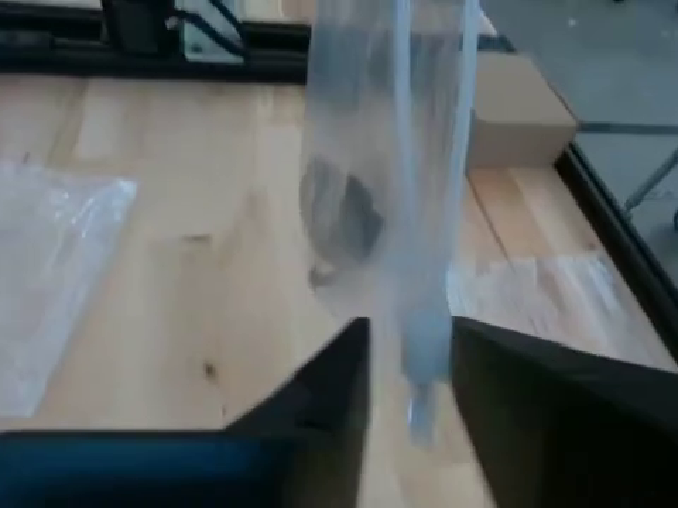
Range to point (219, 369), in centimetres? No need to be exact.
27 centimetres

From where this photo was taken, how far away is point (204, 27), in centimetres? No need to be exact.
39 centimetres

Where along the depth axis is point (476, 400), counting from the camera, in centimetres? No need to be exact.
8 centimetres

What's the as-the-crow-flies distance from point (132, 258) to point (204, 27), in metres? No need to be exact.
0.22 metres

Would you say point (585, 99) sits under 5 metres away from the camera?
Yes

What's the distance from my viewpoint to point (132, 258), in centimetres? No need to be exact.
30 centimetres

